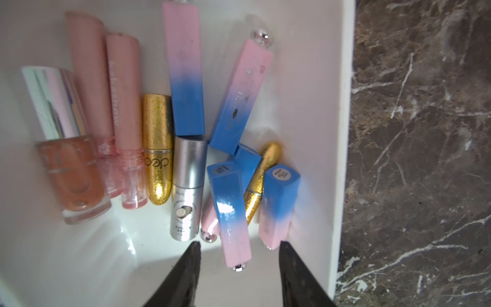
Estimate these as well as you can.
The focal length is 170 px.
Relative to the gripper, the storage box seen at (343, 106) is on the right.
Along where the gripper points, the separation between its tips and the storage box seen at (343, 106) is 1.9 centimeters.
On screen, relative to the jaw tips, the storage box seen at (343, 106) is higher.
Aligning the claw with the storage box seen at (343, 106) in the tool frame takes 4.9 centimeters right and 7.0 centimeters up.
